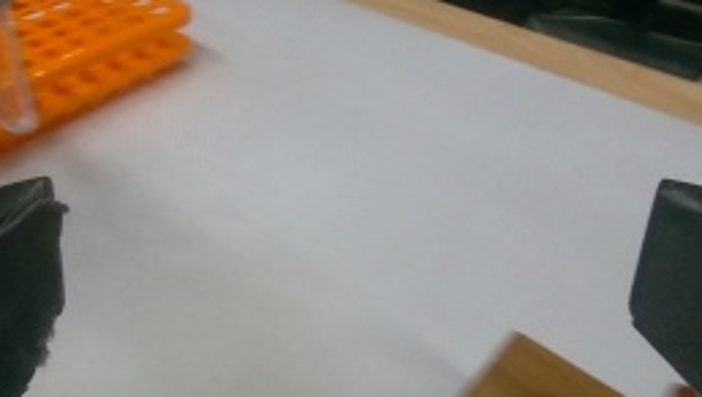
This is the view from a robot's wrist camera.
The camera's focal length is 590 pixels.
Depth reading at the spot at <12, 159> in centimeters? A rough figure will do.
~36 centimetres

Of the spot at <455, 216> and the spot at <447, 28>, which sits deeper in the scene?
The spot at <447, 28>

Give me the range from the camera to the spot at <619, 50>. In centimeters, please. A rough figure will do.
~184 centimetres

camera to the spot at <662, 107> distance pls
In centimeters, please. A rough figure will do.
~46 centimetres

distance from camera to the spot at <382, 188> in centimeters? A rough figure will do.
~35 centimetres

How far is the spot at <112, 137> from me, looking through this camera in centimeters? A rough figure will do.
~38 centimetres

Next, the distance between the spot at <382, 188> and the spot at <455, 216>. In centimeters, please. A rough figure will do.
~4 centimetres

